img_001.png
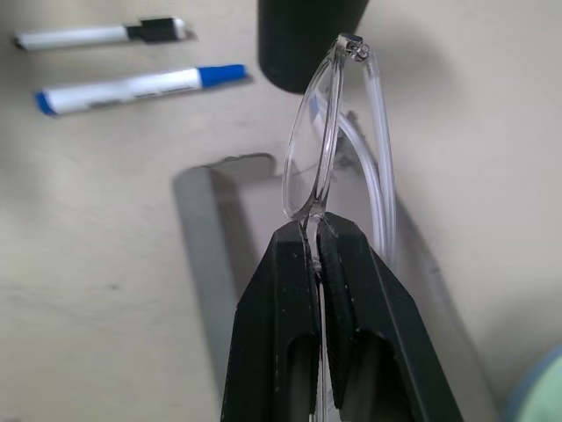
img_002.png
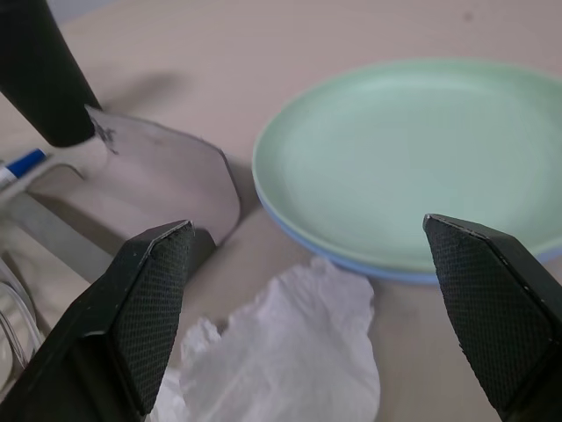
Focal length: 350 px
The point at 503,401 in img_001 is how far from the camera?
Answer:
0.153 m
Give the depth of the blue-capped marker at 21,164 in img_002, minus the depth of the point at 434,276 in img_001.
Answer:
0.136 m
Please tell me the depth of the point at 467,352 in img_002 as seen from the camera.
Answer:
0.078 m
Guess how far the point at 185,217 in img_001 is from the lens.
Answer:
0.177 m
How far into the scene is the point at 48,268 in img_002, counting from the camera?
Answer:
0.236 m
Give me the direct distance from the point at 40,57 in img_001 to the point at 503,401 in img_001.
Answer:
0.329 m
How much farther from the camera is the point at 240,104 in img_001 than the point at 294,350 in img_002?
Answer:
0.069 m
